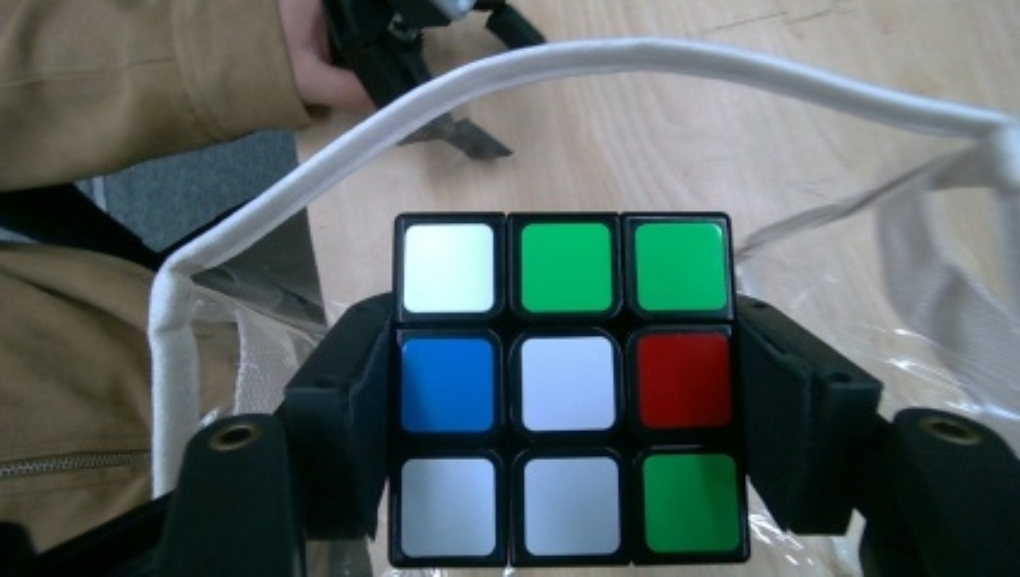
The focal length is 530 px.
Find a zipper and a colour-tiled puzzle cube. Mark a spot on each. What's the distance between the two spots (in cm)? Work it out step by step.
Zipper: pixel (66, 462), depth ≈ 26.8 cm
Colour-tiled puzzle cube: pixel (568, 445), depth ≈ 8.6 cm
Difference in the image plane ≈ 24.7 cm
Depth difference = 26.8 − 8.6 = 18.2 cm
Total distance = √(difference in the image plane² + depth difference²) = √(24.7² + 18.2²) = 30.7 cm
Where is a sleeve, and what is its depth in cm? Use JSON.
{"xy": [147, 78], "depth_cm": 30.3}
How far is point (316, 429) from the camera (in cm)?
6.7
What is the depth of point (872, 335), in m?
0.32
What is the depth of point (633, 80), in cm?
35.7
